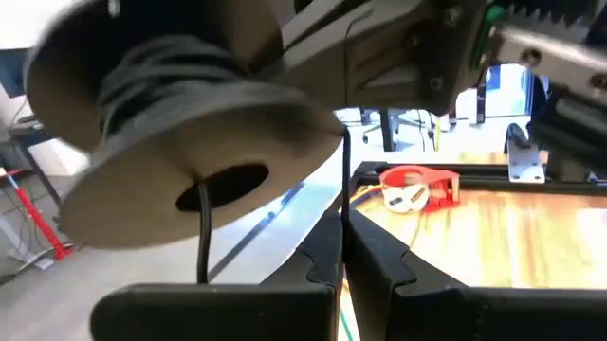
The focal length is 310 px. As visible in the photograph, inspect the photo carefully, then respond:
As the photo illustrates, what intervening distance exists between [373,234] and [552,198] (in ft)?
1.581

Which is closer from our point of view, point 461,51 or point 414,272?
point 414,272

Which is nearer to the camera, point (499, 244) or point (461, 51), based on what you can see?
point (461, 51)

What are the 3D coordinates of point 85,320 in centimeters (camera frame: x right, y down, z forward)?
(-114.4, 76.5, 157.3)

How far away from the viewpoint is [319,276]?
6.1cm

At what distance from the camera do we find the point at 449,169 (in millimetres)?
537

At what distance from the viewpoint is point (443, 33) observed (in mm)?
109

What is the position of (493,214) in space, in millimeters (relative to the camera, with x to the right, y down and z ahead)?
(265, 58, 430)

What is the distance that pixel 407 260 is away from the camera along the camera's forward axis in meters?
0.066

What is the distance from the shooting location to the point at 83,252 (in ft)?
7.120

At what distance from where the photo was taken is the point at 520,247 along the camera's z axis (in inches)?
14.56

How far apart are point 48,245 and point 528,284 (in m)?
3.074

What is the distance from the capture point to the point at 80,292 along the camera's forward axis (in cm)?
178.3

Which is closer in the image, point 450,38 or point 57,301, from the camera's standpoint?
point 450,38

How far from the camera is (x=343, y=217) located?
0.095 metres

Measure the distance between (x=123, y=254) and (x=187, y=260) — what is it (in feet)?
1.789

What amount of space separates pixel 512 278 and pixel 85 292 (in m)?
2.168
